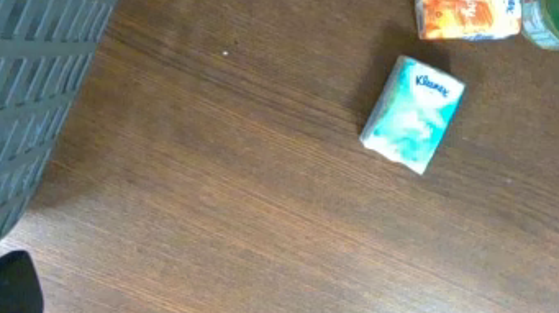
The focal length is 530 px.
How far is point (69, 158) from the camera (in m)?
0.416
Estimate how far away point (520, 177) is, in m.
0.426
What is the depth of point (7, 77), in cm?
25.6
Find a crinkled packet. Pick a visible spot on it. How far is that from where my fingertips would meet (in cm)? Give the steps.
Where the fingertips would meet: pixel (301, 278), depth ≈ 9.5 cm
Crinkled packet: pixel (412, 113), depth ≈ 39.1 cm
Forward = object depth − fingertip depth = 39.1 − 9.5 = 29.6 cm
Right of the fingertips ≈ 7.8 cm
Down from the fingertips ≈ -1.6 cm
Total distance = √(forward² + right² + down²) = √(29.6² + 7.8² + (-1.6)²) = 30.7 cm
